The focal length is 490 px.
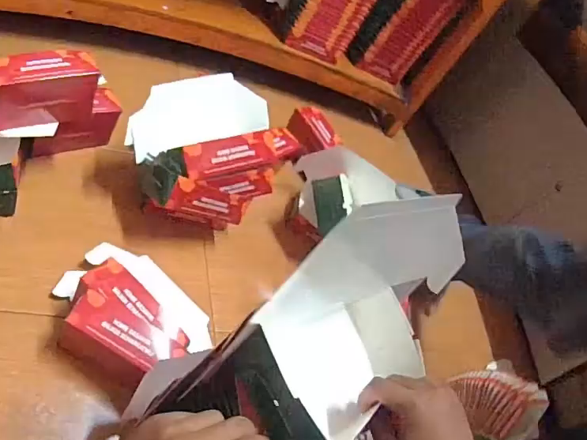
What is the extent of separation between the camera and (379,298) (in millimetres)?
489

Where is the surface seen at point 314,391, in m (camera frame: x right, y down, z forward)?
(0.026, 0.160, 0.446)

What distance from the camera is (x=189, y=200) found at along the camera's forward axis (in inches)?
31.40

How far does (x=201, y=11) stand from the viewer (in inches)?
48.24

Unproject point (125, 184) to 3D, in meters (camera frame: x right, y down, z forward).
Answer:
(-0.337, -0.076, 0.946)

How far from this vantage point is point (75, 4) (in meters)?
1.065

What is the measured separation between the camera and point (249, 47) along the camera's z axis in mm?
1298

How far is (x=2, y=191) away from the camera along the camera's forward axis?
698 mm

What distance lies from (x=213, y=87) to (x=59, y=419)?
25.19 inches

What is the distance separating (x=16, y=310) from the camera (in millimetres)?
660

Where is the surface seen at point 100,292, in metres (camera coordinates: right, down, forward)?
(-0.266, 0.099, 0.629)

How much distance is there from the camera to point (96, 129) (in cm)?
88.5

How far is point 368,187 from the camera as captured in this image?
113.8 cm
